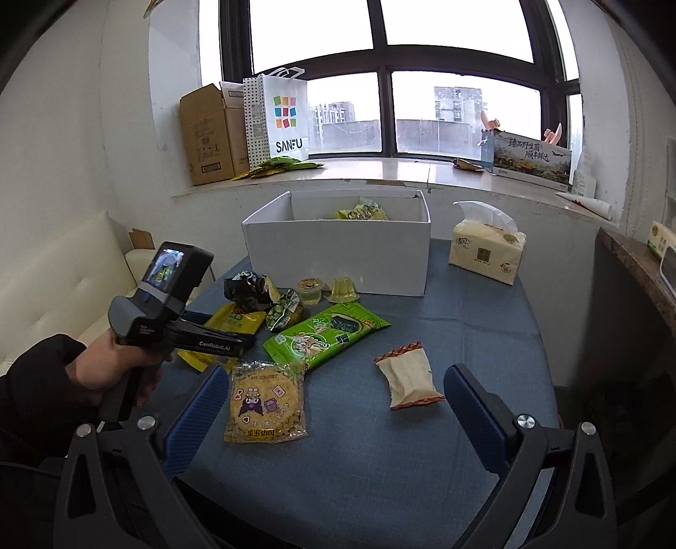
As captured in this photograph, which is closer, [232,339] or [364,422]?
[364,422]

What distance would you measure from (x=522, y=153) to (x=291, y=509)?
0.984 meters

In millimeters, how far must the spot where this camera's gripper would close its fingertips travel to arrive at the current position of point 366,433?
135

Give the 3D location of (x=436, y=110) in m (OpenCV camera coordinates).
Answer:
(0.424, -0.750, 0.816)

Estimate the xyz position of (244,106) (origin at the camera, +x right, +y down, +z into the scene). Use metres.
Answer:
(-0.330, -0.694, 0.747)

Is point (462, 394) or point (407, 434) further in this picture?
point (407, 434)

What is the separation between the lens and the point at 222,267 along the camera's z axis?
90.8cm

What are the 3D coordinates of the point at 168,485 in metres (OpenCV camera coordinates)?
(-0.041, 0.047, 0.041)

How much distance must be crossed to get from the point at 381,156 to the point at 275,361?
101.1 cm

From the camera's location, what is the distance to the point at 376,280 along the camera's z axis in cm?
38.8

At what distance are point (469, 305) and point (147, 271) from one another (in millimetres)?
433

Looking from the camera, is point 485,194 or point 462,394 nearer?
point 462,394

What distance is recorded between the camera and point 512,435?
5.8cm

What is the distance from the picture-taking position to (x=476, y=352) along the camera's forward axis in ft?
0.924

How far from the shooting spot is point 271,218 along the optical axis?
18.86 inches

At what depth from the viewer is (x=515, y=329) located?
0.988 feet

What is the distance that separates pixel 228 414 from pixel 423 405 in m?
0.204

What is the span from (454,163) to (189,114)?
0.984m

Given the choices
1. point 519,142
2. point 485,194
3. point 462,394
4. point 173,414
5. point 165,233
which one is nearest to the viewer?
point 173,414

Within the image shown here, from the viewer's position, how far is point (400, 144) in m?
0.966

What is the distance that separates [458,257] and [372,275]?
0.606ft

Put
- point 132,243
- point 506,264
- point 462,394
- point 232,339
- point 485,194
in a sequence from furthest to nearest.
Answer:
point 132,243 → point 485,194 → point 506,264 → point 232,339 → point 462,394

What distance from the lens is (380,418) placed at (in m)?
0.230

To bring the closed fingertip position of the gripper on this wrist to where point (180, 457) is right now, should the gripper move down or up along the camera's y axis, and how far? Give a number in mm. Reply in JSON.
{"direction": "down", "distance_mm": 17}

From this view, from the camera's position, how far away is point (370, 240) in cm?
35.3

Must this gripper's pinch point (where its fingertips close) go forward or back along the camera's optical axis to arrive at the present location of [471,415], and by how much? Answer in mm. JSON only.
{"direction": "back", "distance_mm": 49}

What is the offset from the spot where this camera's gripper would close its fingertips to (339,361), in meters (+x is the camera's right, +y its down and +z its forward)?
(0.006, 0.045, 0.168)
